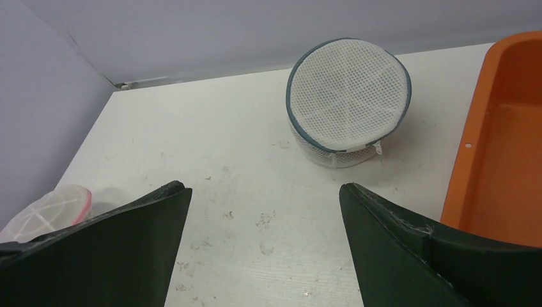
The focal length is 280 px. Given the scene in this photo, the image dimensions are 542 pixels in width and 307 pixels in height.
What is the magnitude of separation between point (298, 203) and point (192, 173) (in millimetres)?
232

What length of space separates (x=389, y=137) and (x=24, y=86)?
32.71 inches

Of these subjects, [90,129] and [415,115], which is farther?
[90,129]

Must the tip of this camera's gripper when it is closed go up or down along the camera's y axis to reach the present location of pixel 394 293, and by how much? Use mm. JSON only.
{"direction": "down", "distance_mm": 26}

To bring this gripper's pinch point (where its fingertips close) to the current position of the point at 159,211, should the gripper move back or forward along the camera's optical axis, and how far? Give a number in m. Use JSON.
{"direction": "back", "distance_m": 0.039}

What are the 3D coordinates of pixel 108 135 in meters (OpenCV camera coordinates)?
(-0.424, -0.047, 0.731)

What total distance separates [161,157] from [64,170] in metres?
0.348

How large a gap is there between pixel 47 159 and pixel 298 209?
2.243 ft

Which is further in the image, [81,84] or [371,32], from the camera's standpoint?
[81,84]

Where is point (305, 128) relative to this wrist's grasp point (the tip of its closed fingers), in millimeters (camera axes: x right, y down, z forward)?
(51, -50, 220)

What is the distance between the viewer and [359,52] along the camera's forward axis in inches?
14.79

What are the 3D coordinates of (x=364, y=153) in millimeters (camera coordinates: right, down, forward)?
(152, 1, 441)

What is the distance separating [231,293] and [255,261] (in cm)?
5.6

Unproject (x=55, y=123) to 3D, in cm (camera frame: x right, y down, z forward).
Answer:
(-56.8, -7.8, 72.9)

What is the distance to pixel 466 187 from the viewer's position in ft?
0.911

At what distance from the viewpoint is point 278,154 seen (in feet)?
1.671

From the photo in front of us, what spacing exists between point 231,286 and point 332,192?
208 mm

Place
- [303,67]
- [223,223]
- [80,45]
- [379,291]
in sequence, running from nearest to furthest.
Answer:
[379,291], [303,67], [223,223], [80,45]

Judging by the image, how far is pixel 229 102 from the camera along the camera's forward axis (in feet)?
2.083

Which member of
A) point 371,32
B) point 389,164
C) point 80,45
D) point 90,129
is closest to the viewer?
point 389,164

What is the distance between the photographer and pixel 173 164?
0.589 meters

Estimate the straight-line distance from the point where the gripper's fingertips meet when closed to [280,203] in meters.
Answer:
0.314

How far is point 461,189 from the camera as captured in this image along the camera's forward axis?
0.277 metres

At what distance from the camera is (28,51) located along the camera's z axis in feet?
2.202

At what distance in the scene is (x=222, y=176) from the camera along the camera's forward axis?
52.7 cm

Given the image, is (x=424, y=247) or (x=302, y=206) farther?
(x=302, y=206)

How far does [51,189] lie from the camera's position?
0.718 meters
